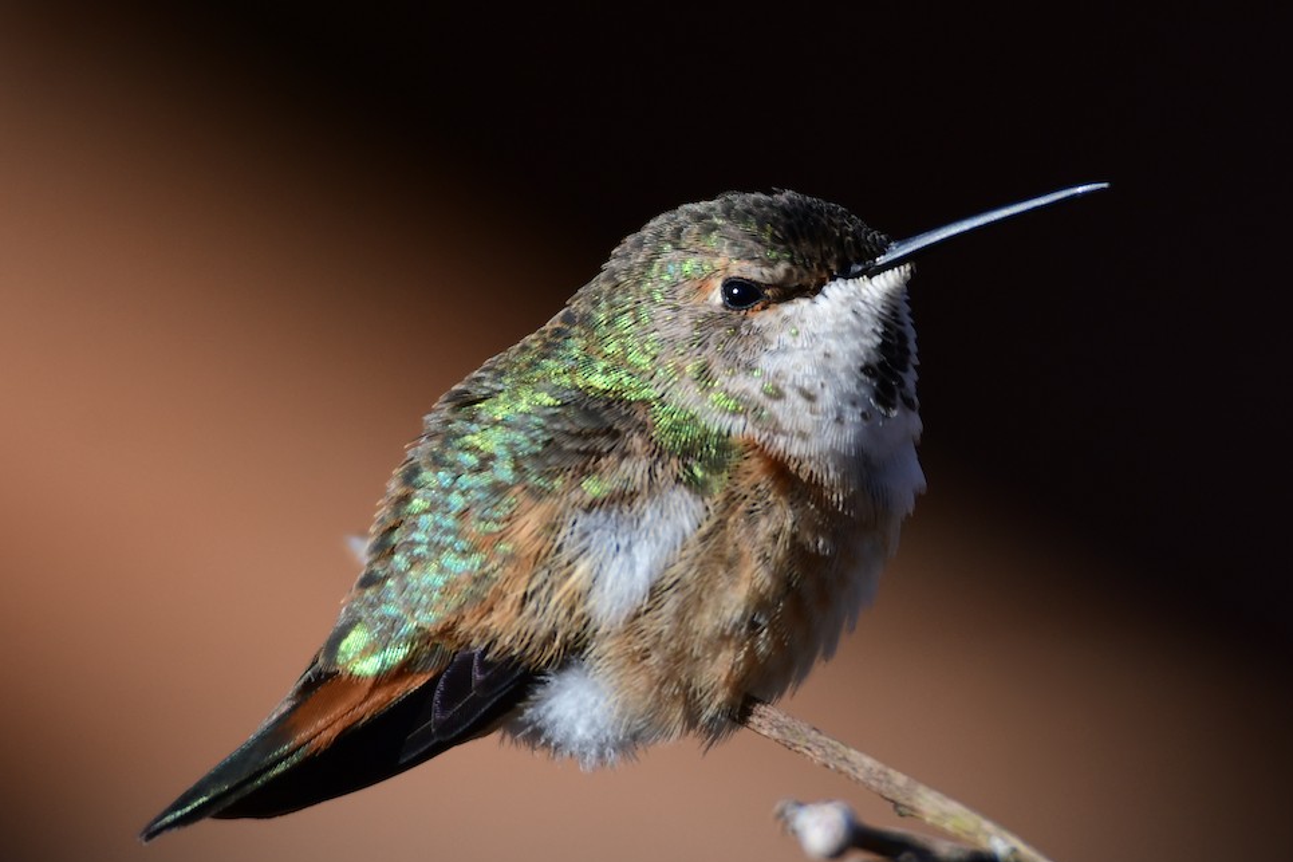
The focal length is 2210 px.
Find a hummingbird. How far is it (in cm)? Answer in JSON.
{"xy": [622, 514], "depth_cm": 14.0}
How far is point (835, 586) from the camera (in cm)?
14.6
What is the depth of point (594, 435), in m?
0.14
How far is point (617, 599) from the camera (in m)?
0.14
